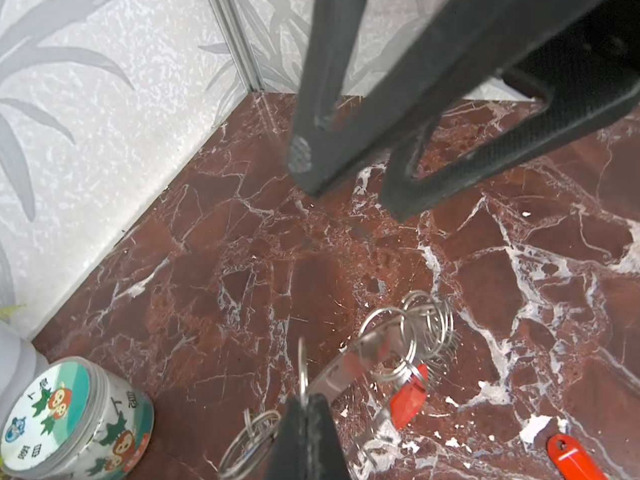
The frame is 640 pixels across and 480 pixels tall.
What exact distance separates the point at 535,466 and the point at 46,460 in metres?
0.360

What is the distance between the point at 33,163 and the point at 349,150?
0.540 m

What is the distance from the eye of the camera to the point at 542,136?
10.7 cm

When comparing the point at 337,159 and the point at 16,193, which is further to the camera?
the point at 16,193

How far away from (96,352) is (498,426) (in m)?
0.431

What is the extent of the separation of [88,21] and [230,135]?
255 millimetres

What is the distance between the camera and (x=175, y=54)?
0.586 metres

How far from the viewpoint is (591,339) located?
0.975 ft

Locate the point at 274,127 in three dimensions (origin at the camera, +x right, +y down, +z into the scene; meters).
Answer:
(-0.083, -0.189, 0.596)

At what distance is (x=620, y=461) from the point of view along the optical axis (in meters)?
0.251

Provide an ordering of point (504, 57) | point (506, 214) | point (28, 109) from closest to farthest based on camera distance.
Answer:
1. point (504, 57)
2. point (506, 214)
3. point (28, 109)

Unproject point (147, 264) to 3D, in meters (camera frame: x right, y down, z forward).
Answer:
(-0.245, 0.032, 0.473)

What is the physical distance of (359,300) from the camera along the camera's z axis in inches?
14.44

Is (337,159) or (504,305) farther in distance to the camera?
(504,305)

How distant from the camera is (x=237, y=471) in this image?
0.299 meters

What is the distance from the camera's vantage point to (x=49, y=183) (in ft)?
1.509

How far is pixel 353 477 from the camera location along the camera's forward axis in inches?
11.01

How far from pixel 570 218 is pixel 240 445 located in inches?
15.34

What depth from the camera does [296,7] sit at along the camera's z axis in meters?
0.591

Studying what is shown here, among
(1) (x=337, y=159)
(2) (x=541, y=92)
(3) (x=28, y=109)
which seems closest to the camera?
(1) (x=337, y=159)

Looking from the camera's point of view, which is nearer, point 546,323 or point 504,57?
point 504,57

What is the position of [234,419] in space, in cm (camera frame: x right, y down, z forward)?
(-8.2, 15.8, 32.6)

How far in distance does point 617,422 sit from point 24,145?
67.4cm
